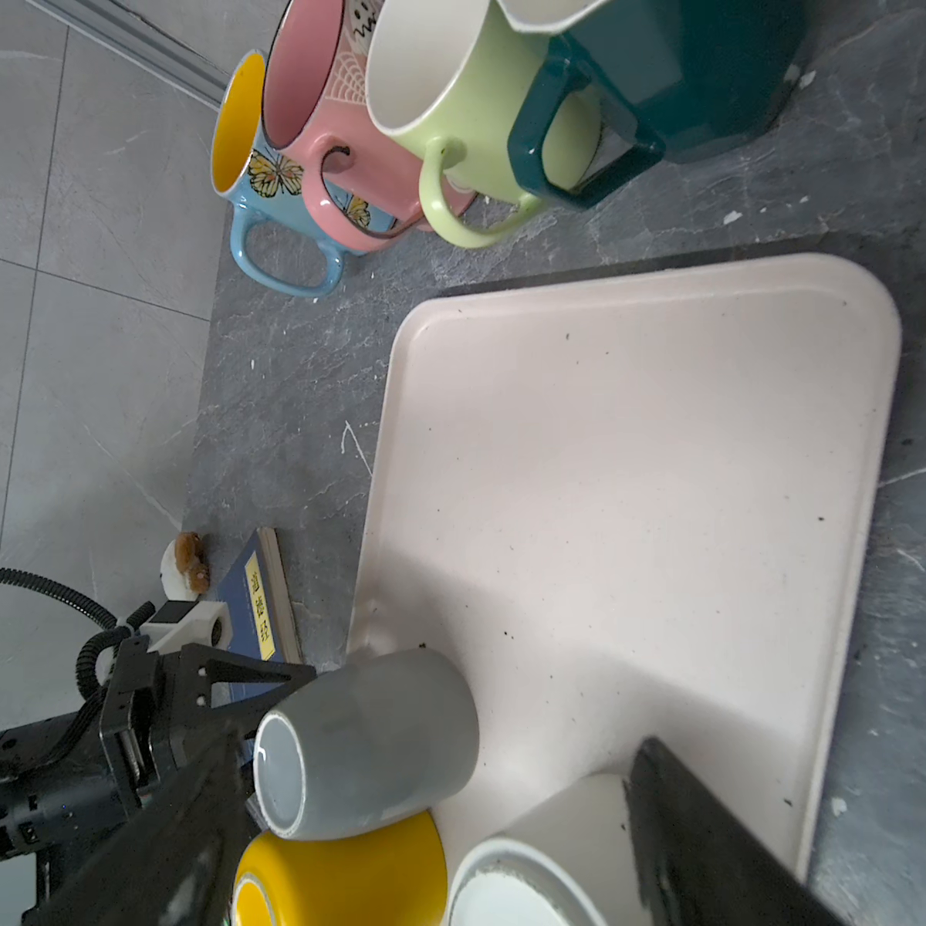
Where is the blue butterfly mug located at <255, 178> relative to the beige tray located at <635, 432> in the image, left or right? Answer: Left.
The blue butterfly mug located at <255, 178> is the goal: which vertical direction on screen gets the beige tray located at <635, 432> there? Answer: Up.
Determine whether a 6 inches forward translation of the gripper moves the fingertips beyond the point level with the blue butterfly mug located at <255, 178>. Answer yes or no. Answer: No.
